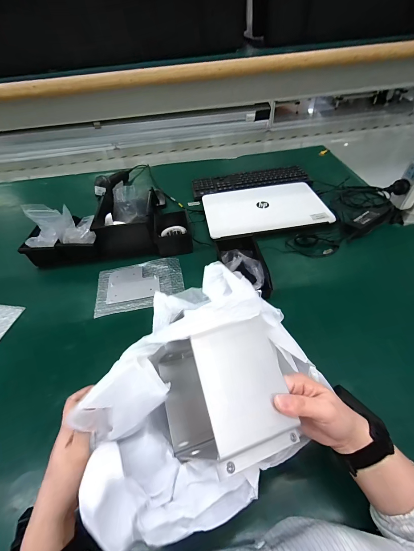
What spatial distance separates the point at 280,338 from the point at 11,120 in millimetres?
864

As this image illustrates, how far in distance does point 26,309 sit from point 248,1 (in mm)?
749

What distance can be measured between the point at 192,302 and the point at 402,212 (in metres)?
0.686

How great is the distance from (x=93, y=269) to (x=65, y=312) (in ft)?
0.478

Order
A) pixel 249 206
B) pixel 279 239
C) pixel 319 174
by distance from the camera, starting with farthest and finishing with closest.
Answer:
pixel 319 174, pixel 249 206, pixel 279 239

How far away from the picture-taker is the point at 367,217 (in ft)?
2.333

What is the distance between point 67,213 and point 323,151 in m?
1.025

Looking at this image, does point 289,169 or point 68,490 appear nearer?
point 68,490

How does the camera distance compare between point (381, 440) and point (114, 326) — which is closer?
point (381, 440)

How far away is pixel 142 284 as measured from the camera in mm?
661

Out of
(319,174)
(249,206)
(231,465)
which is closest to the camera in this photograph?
(231,465)

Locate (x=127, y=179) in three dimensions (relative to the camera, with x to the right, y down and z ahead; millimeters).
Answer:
(-331, -401, 1050)

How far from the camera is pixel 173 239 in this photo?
2.369 feet

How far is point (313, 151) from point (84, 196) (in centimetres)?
112.2

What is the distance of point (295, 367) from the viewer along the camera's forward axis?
1.128ft

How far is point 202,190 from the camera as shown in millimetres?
930

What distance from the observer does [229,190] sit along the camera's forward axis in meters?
0.908

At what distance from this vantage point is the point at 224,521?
0.855 ft

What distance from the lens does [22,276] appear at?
730mm

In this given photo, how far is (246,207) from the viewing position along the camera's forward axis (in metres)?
0.838

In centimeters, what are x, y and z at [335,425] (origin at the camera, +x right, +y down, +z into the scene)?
(13.5, 15.8, 26.4)

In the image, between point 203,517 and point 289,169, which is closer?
point 203,517

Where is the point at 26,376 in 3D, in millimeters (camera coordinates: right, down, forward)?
(-364, 204, 509)
